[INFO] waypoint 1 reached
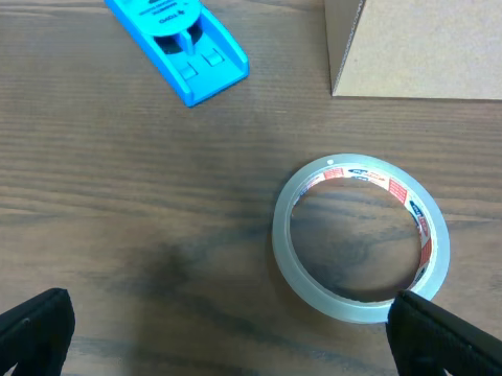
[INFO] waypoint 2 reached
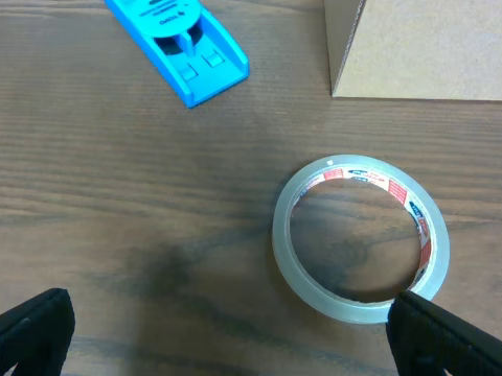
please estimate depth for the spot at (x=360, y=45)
7.7 inches
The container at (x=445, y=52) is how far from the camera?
7.9 inches
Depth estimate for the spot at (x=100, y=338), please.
6.7 inches
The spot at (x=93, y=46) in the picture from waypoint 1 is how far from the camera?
10.3 inches
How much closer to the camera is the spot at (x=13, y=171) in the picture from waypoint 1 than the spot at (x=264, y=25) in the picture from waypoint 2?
2.4 inches
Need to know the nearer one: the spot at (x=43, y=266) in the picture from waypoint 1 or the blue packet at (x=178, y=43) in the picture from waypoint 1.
the spot at (x=43, y=266) in the picture from waypoint 1
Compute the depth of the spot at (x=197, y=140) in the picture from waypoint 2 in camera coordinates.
8.8 inches
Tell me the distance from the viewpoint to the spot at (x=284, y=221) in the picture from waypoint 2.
7.4 inches
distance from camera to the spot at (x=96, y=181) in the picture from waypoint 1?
8.2 inches
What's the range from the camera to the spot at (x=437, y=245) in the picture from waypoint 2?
7.2 inches
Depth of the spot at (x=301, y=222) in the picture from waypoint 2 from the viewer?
7.9 inches
